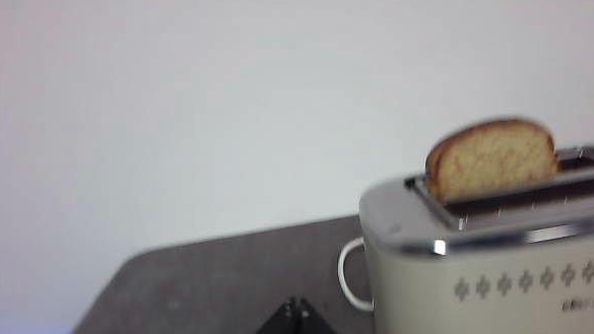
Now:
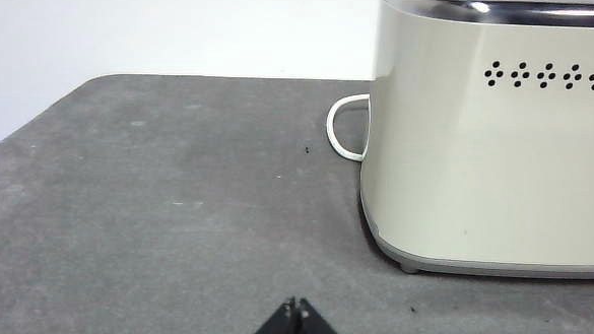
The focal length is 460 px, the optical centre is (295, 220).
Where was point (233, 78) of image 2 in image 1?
[248, 234]
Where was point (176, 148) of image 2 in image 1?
[210, 327]
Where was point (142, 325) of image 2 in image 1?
out of view
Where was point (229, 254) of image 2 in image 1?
out of view
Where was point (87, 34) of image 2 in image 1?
[119, 222]
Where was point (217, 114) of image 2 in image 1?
[241, 279]
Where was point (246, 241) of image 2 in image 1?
out of view
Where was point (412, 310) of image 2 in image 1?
out of view
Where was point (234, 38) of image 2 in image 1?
[244, 201]
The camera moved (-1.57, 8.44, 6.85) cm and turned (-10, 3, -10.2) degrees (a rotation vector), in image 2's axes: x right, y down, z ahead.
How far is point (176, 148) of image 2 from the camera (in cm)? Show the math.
Match in image 1: (210, 327)
Lens distortion: small
Without the rotation = (210, 327) rotated by (10, -3, 10.2) degrees = (177, 227)
Shift in y = 227 - 148 = 79 px
Pixels from centre = 227 - 220 = 7 px
Depth = (focal length * move down - pixels from centre * move ahead) / shift = (460 * 8.44 - 7 * 6.85) / 79 = (3882.4 - 47.95) / 79 = 3834.45 / 79 = 48.5 cm
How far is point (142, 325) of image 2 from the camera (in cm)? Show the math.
Match in image 1: out of view, so can't triangulate
Depth by eye ≈ 27.9 cm
